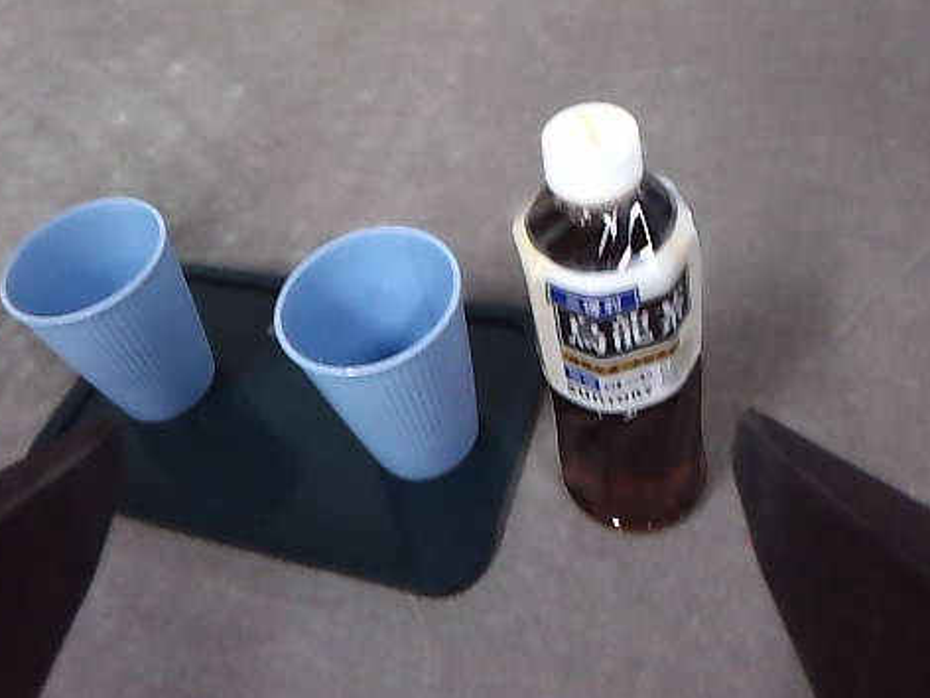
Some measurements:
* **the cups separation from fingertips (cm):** 33
